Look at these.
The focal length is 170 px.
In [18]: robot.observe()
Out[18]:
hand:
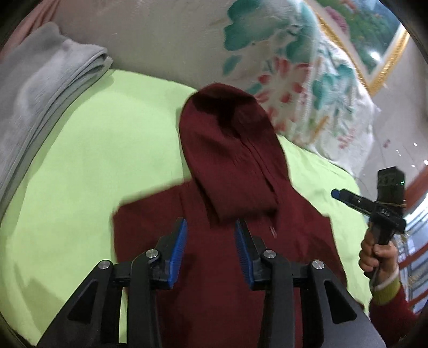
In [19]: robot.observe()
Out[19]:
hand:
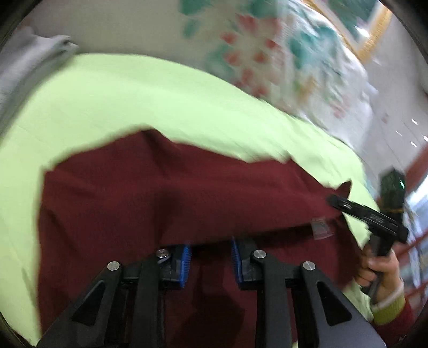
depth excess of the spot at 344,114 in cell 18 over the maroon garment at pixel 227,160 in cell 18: 17.5 cm
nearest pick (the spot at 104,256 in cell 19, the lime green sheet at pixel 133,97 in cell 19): the spot at 104,256 in cell 19
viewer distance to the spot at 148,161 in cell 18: 20.6 cm
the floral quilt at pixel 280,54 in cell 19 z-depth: 27.9 cm
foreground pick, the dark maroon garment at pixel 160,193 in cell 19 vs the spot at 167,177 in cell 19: the dark maroon garment at pixel 160,193 in cell 19
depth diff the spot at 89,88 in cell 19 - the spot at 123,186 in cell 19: 3.4 cm
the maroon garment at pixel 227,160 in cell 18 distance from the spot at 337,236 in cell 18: 40.3 cm
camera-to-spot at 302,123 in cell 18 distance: 42.8 cm
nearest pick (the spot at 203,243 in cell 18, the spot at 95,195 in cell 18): the spot at 95,195 in cell 18
